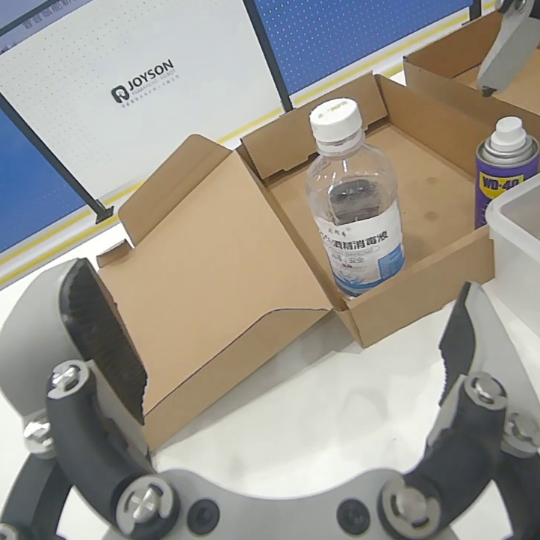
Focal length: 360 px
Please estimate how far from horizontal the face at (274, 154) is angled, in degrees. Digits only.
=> 67
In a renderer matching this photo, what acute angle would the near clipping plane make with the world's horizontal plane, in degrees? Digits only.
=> 45
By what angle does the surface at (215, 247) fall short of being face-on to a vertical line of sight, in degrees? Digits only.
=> 15
